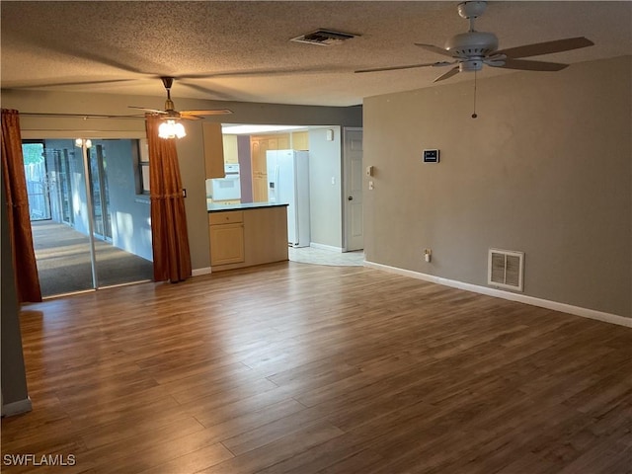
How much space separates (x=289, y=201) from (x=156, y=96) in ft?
10.5

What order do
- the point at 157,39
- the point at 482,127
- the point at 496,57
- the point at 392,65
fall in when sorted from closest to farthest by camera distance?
the point at 496,57 → the point at 157,39 → the point at 392,65 → the point at 482,127

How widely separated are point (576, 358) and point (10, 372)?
3926 mm

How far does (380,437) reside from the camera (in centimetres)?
274

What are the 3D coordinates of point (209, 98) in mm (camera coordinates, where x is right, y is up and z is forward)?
(-1387, 1813, 6406)

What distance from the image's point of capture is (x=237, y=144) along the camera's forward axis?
1034 centimetres

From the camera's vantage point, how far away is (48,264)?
5.99m

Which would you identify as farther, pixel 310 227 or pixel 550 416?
pixel 310 227

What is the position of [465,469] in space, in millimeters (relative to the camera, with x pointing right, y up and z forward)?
(744, -1157, 2439)

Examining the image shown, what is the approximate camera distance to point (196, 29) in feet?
10.0

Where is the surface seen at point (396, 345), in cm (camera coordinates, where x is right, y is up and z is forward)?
(67, -90, 407)

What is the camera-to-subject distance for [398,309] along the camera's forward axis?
199 inches

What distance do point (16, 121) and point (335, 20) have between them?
3870mm

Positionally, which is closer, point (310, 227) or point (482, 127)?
point (482, 127)

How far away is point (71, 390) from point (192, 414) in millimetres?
977

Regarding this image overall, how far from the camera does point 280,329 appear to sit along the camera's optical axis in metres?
4.51

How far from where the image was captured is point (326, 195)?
329 inches

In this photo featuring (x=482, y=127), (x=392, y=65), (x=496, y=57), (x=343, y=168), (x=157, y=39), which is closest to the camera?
(x=496, y=57)

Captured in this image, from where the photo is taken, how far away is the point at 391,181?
21.5 ft

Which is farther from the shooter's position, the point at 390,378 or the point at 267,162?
the point at 267,162

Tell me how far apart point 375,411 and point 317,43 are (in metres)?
2.51

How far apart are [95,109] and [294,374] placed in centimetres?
411

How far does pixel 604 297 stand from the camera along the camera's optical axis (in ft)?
14.8
